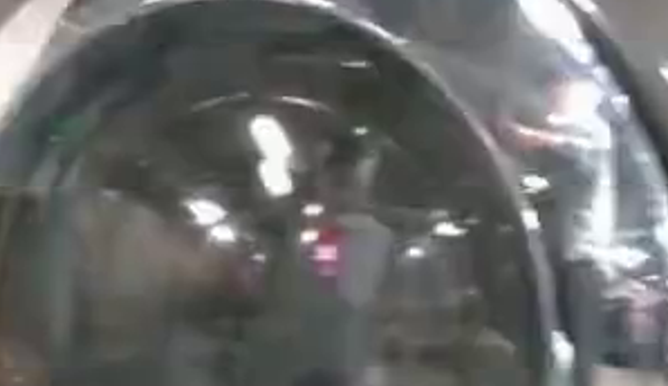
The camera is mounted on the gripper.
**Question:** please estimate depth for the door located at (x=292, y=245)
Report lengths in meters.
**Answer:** 0.487

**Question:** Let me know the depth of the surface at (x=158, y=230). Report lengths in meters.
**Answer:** 0.532

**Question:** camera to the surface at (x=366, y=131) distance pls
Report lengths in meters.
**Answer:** 0.465

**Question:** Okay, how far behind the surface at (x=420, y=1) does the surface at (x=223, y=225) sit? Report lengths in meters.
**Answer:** 0.090

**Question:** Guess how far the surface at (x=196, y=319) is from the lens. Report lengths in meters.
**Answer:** 0.514

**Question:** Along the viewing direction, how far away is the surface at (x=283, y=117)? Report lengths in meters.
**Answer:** 0.491

